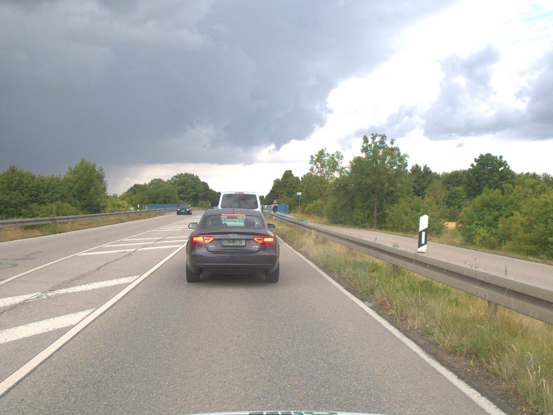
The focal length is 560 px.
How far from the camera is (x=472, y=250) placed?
1941 cm

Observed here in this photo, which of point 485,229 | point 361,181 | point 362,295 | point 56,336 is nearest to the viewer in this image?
point 56,336

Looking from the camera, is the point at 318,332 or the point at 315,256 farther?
the point at 315,256

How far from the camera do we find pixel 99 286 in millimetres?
10212

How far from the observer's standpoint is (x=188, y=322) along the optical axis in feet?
24.1

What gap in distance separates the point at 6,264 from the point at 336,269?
8.13 meters

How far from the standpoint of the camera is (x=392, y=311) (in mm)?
7756

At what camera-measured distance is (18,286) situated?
32.7 feet

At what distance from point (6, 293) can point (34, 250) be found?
28.6 ft

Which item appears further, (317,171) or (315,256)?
(317,171)

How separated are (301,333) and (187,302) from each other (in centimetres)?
271

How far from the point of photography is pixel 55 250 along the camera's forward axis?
1790cm

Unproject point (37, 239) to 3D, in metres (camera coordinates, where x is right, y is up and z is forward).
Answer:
(-9.86, -1.26, 22.85)

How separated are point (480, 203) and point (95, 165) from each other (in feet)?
120

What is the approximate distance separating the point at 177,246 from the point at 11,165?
3444 cm

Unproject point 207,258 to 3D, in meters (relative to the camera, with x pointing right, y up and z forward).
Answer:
(-1.23, -0.88, 10.03)

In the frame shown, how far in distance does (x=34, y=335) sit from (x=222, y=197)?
1531 centimetres

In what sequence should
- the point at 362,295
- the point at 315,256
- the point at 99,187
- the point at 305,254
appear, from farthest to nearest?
the point at 99,187 → the point at 305,254 → the point at 315,256 → the point at 362,295

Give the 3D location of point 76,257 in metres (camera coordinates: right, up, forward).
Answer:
(-5.58, -1.34, 15.50)

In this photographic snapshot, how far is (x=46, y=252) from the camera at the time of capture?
56.2ft

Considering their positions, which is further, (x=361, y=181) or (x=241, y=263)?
(x=361, y=181)

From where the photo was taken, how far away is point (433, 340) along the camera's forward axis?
6.26 m

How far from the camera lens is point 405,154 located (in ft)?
121
